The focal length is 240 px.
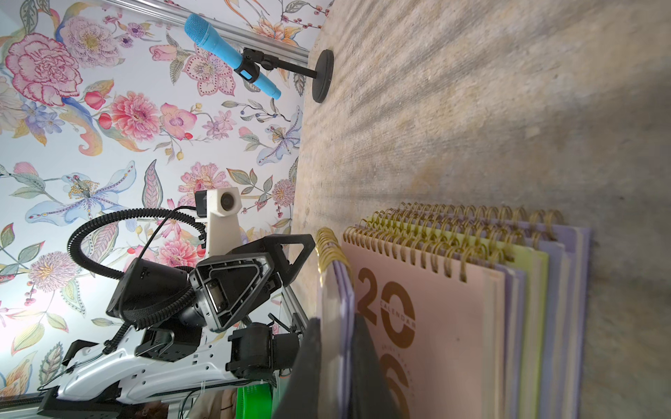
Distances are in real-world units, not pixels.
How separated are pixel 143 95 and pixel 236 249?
699 mm

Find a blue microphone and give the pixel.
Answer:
(224, 54)

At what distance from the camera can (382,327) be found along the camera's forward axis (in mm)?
163

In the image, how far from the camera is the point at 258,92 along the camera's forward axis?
31.70 inches

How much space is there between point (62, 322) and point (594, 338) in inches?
40.68

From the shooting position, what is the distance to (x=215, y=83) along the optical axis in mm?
759

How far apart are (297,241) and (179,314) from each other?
0.18m

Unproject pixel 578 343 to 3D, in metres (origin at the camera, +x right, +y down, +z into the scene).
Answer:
(0.122, 0.065, 0.114)

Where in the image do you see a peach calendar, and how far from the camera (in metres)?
(435, 326), 0.120 metres

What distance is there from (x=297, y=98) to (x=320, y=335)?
2.842 feet

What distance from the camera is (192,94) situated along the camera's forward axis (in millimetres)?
738

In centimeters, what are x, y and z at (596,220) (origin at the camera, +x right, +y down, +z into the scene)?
(13.4, 0.9, 11.6)

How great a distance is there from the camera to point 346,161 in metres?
0.41

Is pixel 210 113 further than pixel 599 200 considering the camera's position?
Yes

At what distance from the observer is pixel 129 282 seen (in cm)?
24.4

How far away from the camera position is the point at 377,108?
325mm

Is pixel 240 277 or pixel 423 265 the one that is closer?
pixel 423 265

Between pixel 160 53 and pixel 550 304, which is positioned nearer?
pixel 550 304

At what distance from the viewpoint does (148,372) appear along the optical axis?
1.291ft
